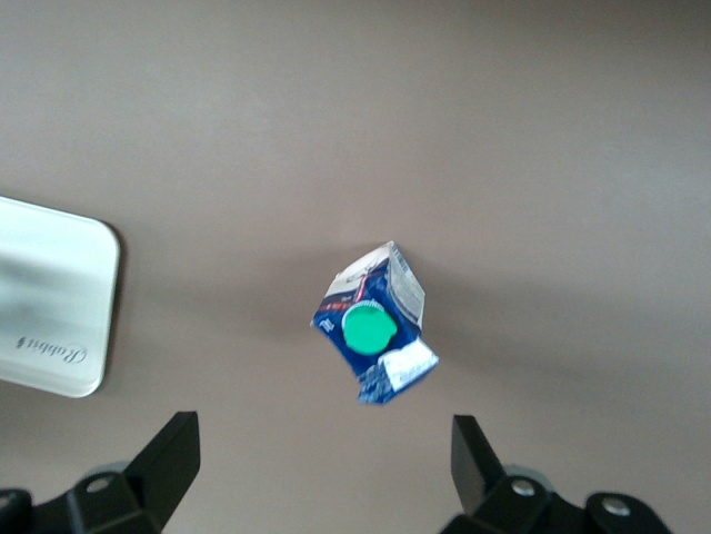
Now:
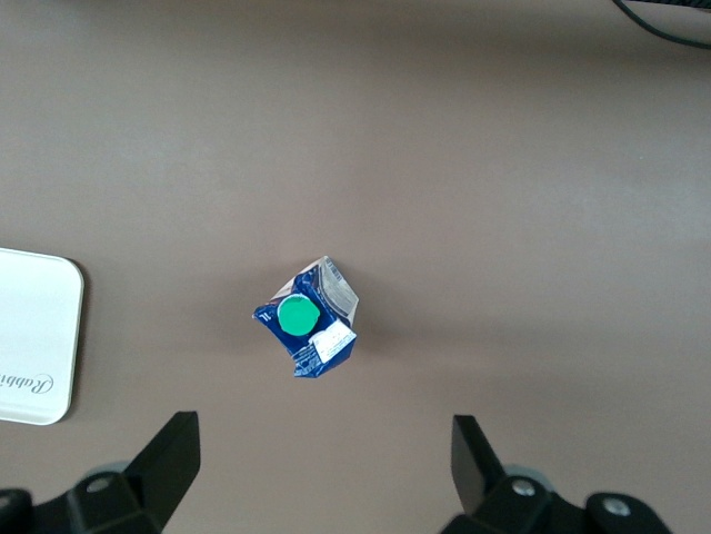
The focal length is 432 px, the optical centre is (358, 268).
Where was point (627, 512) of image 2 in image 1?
on the gripper
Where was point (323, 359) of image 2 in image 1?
[395, 385]
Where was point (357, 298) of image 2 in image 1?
[423, 293]
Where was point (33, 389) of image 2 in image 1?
[66, 359]
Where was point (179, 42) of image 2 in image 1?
out of view
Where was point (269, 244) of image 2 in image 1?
[326, 222]
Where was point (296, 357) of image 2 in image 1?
[362, 379]
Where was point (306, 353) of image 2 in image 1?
[373, 374]
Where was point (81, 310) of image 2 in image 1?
[116, 280]
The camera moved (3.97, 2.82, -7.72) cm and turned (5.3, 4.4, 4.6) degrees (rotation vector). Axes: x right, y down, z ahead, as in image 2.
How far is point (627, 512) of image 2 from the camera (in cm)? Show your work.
In image 1: it moves with the camera, so can't triangulate
Depth ≈ 9.3 cm
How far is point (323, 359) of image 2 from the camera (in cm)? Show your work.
In image 1: (395, 385)
Lens distortion: small
Corrected for the turn = (395, 385) rotated by (-5.3, -4.4, -4.6) degrees = (373, 426)
Shift in y = 426 - 359 = 67 px
Pixels from centre = 426 - 268 = 158 px
Depth = (focal length × move down - pixels from centre × move ahead) / shift = (432 × 2.82 - 158 × (-7.72)) / 67 = (1218.24 - (-1219.76)) / 67 = 2438 / 67 = 36.4 cm
